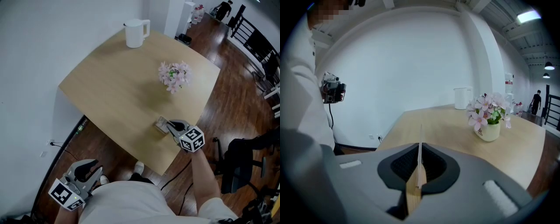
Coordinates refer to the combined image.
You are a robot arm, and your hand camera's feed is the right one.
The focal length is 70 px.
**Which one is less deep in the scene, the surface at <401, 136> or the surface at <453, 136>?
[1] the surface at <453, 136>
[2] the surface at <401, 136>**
[1] the surface at <453, 136>

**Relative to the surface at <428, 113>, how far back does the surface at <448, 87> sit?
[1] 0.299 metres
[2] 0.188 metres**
[2] 0.188 metres

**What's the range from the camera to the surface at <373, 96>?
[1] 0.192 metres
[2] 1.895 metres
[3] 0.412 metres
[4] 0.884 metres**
[4] 0.884 metres

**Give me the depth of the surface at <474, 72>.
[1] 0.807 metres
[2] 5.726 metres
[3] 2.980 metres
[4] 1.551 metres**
[1] 0.807 metres

